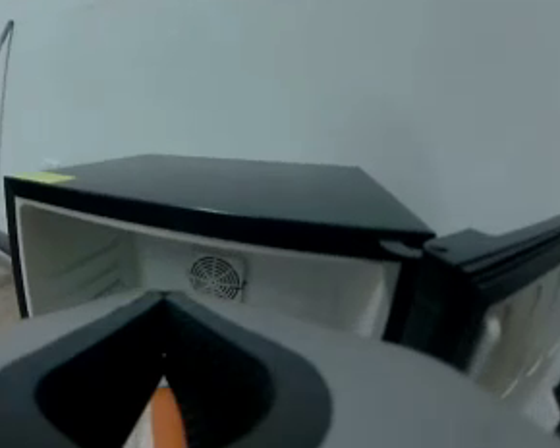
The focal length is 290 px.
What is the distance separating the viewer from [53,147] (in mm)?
660

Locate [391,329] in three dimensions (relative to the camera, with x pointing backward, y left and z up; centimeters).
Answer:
(-21.5, -7.8, -7.3)

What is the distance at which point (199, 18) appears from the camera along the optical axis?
1.622 ft

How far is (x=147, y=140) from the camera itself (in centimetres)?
59.5

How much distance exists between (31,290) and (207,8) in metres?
0.60

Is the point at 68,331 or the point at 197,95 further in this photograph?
the point at 197,95

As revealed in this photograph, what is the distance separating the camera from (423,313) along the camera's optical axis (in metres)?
0.18

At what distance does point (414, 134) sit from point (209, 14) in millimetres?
458

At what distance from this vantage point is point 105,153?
0.63 meters

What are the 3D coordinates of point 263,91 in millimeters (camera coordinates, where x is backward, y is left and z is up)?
(-524, 21, 247)

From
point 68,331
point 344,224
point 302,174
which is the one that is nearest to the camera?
point 68,331

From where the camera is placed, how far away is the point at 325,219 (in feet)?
0.69

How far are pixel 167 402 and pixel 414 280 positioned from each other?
12.94 inches

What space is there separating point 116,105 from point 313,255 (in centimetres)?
62.9

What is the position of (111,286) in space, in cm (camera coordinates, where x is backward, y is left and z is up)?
(-43.4, 26.6, -11.7)

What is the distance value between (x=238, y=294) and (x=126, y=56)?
582 millimetres

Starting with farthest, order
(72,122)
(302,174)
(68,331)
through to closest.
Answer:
(72,122)
(302,174)
(68,331)

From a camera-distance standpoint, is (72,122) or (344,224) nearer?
(344,224)

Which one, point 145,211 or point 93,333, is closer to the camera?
point 93,333

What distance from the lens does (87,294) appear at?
0.38 metres

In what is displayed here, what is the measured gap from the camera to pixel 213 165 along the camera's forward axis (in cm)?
45.2

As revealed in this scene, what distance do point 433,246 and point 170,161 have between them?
0.41 meters

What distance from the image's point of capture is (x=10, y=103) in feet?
2.14
